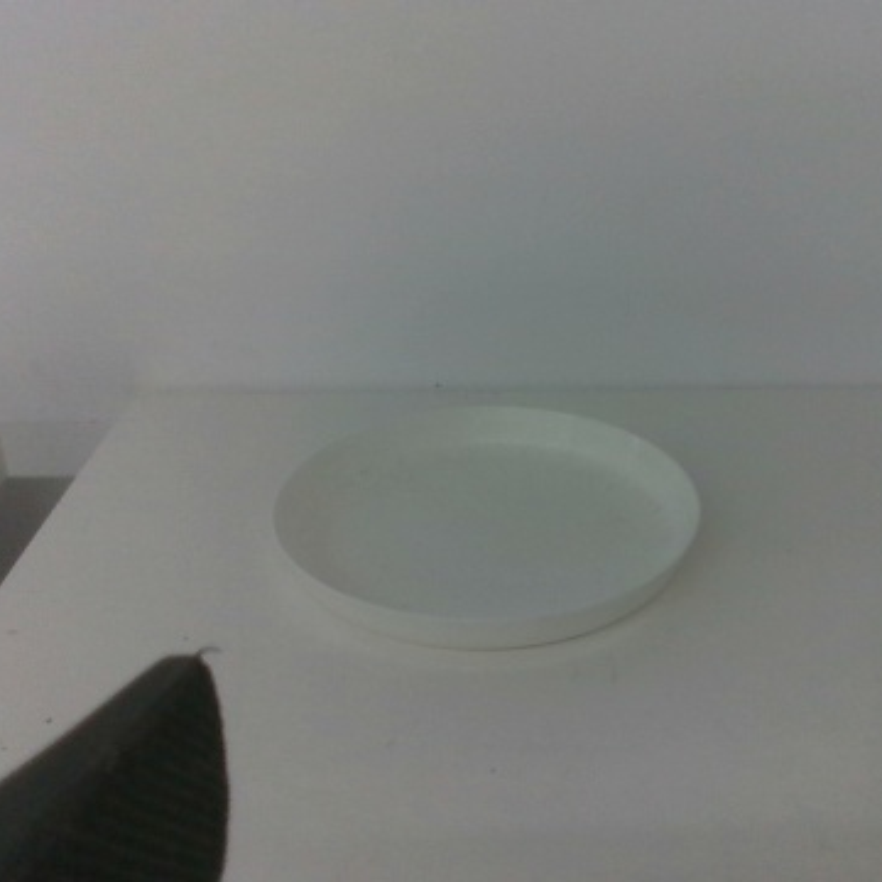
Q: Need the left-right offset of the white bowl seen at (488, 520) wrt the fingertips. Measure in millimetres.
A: For the white bowl seen at (488, 520): 20 millimetres left.
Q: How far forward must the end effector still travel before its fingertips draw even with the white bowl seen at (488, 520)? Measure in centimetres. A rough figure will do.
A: 36 centimetres in the pointing direction.
